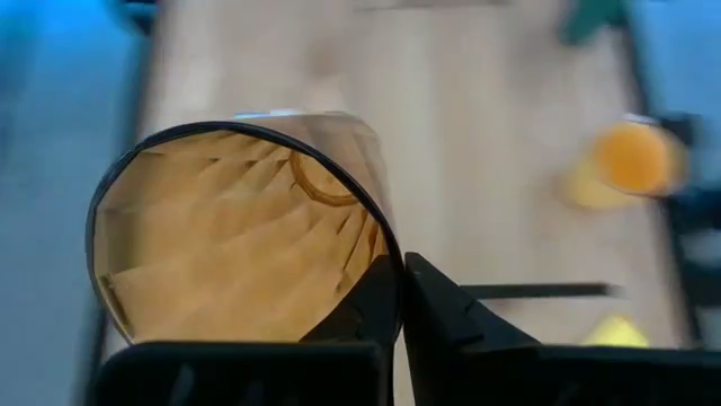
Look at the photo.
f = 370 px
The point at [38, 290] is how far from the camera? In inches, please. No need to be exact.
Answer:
19 in
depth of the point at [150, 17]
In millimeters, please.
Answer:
576 mm
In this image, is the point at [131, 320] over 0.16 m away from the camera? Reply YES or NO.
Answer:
NO
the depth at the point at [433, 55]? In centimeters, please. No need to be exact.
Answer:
54 cm
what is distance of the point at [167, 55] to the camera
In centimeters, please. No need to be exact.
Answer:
56 cm
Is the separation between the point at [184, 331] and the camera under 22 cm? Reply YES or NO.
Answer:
YES
